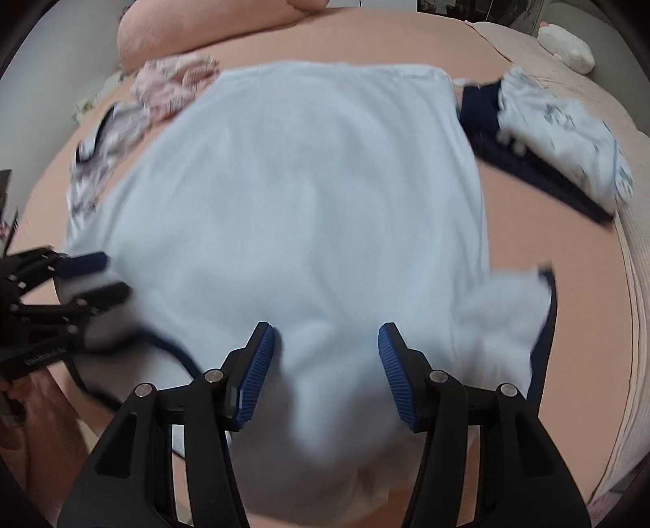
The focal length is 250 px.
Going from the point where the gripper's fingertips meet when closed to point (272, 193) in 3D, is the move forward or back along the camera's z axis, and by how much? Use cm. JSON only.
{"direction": "forward", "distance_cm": 2.5}

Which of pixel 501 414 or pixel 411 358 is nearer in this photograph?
pixel 501 414

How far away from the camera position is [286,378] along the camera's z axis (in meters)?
0.111

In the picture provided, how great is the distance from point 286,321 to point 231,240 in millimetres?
61

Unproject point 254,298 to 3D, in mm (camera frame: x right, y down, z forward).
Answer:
(-35, 17, 125)

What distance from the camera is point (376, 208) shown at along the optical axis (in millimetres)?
141

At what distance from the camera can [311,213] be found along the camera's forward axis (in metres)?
0.142

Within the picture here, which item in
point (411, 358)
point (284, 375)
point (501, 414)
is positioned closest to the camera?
point (501, 414)

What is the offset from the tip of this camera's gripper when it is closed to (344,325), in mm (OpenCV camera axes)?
(9, -8, -12)

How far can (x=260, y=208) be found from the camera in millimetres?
150

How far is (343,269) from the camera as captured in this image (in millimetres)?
128

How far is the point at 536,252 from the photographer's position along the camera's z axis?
14.5 cm

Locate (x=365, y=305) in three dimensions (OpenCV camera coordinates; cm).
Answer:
(2.1, 2.0, 12.2)

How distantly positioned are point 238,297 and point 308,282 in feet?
0.125

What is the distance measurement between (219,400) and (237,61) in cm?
69.4

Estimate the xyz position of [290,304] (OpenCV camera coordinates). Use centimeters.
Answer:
(-1.6, 1.9, 12.2)

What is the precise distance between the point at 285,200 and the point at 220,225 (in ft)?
0.147

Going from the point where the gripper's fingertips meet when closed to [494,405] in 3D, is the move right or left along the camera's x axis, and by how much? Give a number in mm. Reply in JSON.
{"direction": "right", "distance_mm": 54}

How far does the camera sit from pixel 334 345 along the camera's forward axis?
0.376 feet

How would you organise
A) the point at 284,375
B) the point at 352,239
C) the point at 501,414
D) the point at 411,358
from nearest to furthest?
the point at 501,414
the point at 411,358
the point at 284,375
the point at 352,239

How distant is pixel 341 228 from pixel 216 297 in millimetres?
80

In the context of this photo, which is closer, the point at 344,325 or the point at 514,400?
the point at 514,400

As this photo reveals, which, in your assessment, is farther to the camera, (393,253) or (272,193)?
(272,193)

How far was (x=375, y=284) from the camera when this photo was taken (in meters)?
0.126

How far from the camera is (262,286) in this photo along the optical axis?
0.413ft

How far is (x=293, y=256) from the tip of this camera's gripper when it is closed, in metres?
0.044

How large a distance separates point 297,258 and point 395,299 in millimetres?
54
